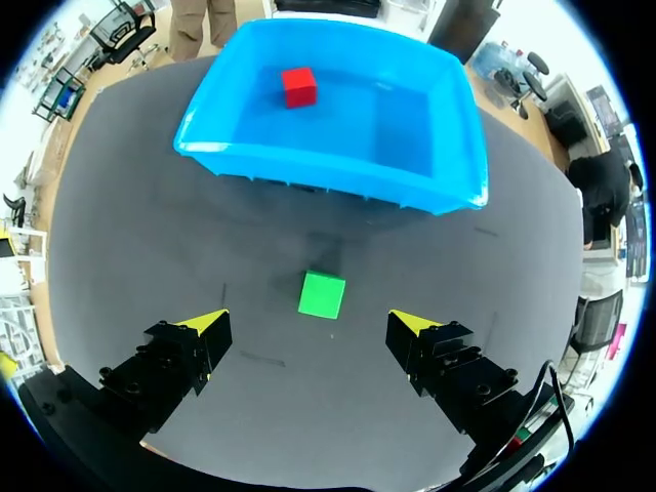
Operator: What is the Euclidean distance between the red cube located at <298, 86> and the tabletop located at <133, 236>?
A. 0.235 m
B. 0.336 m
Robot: A.
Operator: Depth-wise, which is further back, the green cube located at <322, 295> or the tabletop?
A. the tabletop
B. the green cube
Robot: A.
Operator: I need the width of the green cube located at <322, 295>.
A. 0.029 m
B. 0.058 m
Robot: A.
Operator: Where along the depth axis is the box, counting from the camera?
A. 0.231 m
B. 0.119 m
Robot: B.
